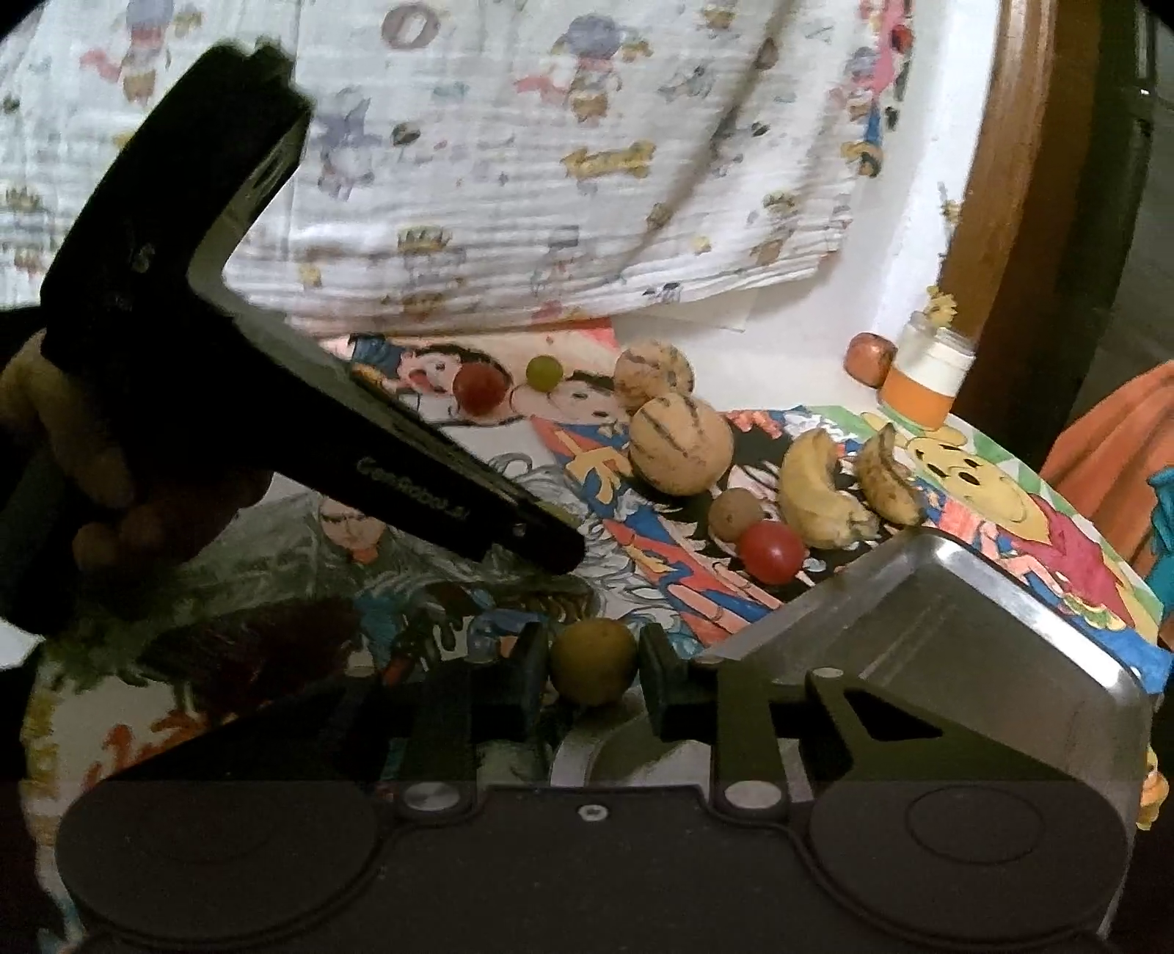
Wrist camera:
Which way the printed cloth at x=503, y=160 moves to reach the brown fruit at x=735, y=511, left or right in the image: right.
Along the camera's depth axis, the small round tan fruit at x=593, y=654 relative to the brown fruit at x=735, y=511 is closer.
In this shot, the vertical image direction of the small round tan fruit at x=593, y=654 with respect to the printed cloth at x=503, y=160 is down.
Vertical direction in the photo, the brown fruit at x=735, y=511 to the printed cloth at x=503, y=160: up.
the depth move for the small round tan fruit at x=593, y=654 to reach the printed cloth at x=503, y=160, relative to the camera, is farther
